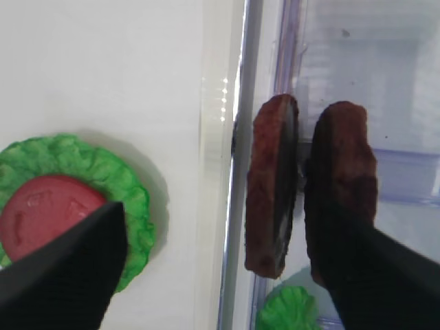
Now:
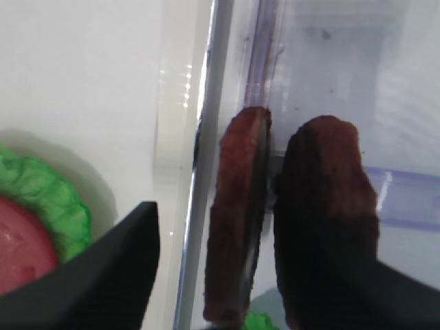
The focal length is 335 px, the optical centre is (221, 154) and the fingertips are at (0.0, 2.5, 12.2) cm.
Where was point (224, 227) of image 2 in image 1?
[259, 186]
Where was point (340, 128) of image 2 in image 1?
[351, 110]
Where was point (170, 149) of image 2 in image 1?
[212, 141]
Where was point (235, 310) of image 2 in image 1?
[271, 257]
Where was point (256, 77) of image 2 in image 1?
[284, 74]
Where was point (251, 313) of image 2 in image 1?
[289, 288]
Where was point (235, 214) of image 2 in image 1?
[266, 175]
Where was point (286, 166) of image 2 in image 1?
[313, 150]
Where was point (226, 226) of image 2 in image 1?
[260, 185]
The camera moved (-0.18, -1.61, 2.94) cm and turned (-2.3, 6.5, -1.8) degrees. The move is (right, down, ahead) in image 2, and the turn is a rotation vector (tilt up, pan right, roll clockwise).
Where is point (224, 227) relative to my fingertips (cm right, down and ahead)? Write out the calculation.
Match in image 1: (259, 186)
Lens distortion: small
Without the rotation = (259, 186) rotated by (2.3, -6.5, 1.8) degrees = (220, 173)
Shift in y = 173 - 227 = -54 px
Pixels from centre = 173 - 154 = 19 px
Depth = (focal length * move down - pixels from centre * move ahead) / shift = (335 * (-1.61) - 19 * 2.94) / (-54) = (-539.35 - 55.86) / (-54) = -595.21 / (-54) = 11.0 cm
Right of the camera = (x - centre x) * depth / focal length = (224 - 221) * 11.0 / 335 = 0.1 cm
Down from the camera = (y - centre y) * depth / focal length = (227 - 154) * 11.0 / 335 = 2.4 cm
Offset = (right, down, depth) - fingertips = (0.1, 2.4, 11.0) - (0.0, 2.5, 12.2) = (0.1, -0.1, -1.2) cm
Would closing now pinch that exact spot? yes
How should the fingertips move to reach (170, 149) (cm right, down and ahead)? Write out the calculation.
Match in image 1: (212, 141)
Lens distortion: small
Without the rotation = (212, 141) rotated by (2.3, -6.5, 1.8) degrees = (174, 126)
Shift in y = 126 - 149 = -23 px
Pixels from centre = 126 - 154 = -28 px
Depth = (focal length * move down - pixels from centre * move ahead) / shift = (335 * (-1.61) - (-28) * 2.94) / (-23) = (-539.35 - (-82.32)) / (-23) = -457.03 / (-23) = 19.9 cm
Right of the camera = (x - centre x) * depth / focal length = (170 - 221) * 19.9 / 335 = -3.0 cm
Down from the camera = (y - centre y) * depth / focal length = (149 - 154) * 19.9 / 335 = -0.3 cm
Offset = (right, down, depth) - fingertips = (-3.0, -0.3, 19.9) - (0.0, 2.5, 12.2) = (-3.0, -2.8, 7.7) cm
Would closing now pinch that exact spot? no
